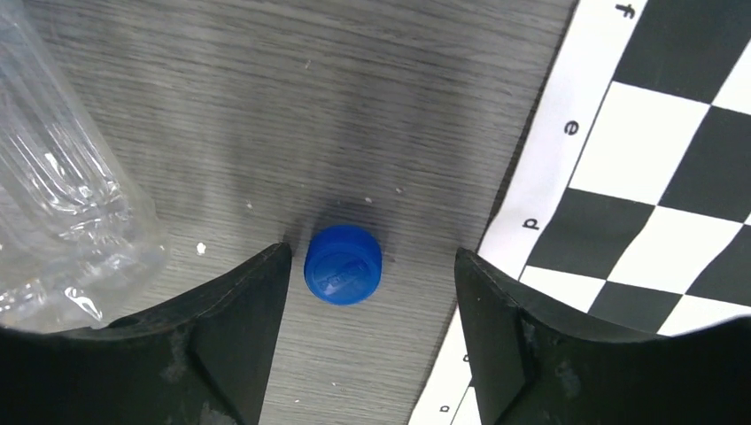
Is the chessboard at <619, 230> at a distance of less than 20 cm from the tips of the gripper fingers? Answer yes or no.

yes

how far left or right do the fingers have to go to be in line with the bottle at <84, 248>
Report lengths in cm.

For the bottle at <84, 248>: 11.5 cm left.

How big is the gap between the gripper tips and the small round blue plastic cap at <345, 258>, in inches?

It measures 0.5 in.

